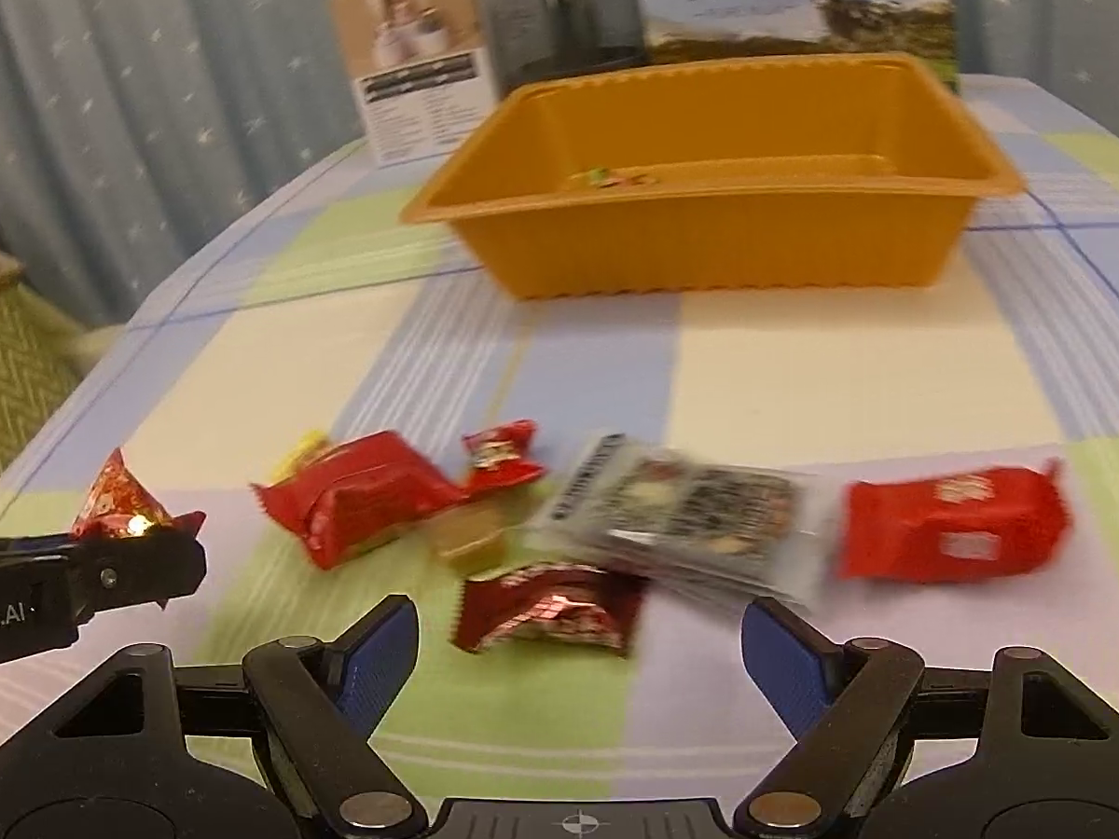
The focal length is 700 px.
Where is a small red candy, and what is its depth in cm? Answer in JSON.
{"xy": [500, 455], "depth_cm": 22.9}
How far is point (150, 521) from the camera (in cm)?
17.3
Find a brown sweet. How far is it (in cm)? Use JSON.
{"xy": [475, 543], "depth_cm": 20.9}
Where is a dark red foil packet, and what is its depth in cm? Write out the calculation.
Position in the image: (549, 609)
Edges: (458, 606), (641, 610)
Size in pixels = √((641 - 458)² + (610 - 606)²) = 183 px
Actual size ≈ 5.1 cm
Depth = focal length · actual size / size in pixels = 700 · 5.1 / 183 = 19.5 cm
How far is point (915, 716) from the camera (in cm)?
7.9
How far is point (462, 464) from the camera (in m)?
0.258
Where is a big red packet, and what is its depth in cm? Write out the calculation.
Position in the image: (353, 506)
Edges: (335, 446), (386, 542)
Size in pixels = √((386 - 335)² + (542 - 446)²) = 109 px
Actual size ≈ 3.6 cm
Depth = focal length · actual size / size in pixels = 700 · 3.6 / 109 = 23.1 cm
